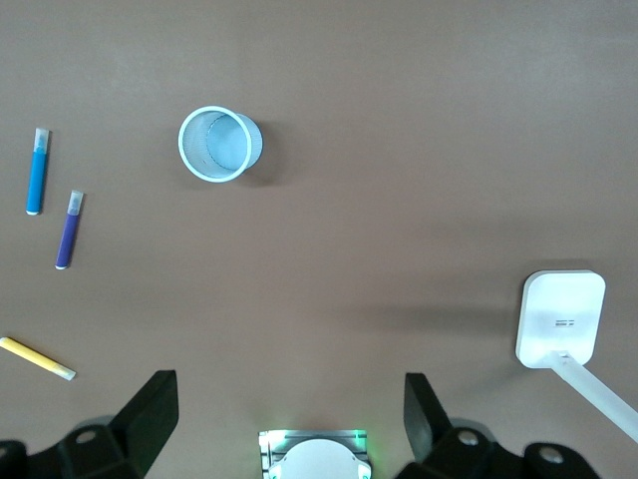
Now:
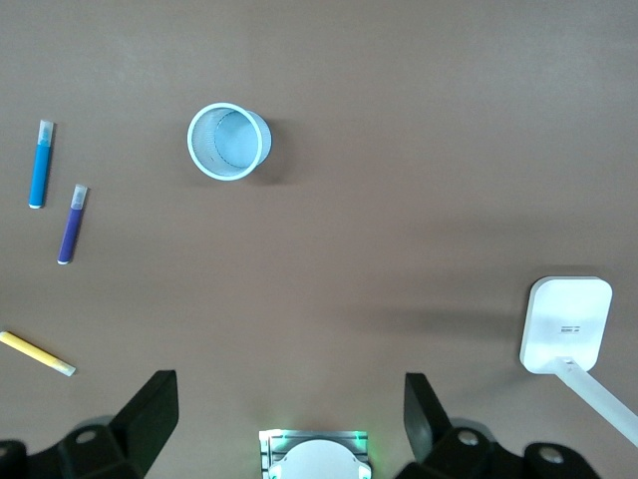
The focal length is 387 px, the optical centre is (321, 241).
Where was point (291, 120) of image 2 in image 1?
[281, 122]
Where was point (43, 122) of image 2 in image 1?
[38, 130]
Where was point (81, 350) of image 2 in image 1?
[80, 354]
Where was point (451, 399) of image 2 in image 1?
[448, 396]
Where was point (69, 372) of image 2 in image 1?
[69, 376]
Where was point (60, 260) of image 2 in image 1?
[58, 266]
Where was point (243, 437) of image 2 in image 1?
[243, 438]
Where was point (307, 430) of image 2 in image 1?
[306, 430]
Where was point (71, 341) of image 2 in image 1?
[70, 346]
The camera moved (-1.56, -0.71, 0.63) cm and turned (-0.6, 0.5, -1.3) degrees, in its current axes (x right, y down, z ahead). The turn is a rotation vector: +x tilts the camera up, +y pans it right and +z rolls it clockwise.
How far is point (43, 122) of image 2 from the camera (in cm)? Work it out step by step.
In image 1: (38, 130)
Lens distortion: small
Without the rotation = (38, 130) rotated by (0.6, -0.5, 1.3) degrees = (35, 118)
Shift in x = 35 - 43 = -8 px, too small to triangulate
Estimated depth ~ 54.6 cm
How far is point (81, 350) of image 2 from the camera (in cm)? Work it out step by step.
In image 1: (80, 354)
Lens distortion: small
Without the rotation = (80, 354) rotated by (0.6, -0.5, 1.3) degrees = (74, 345)
Shift in x = 74 - 81 = -7 px, too small to triangulate
Estimated depth ~ 66.1 cm
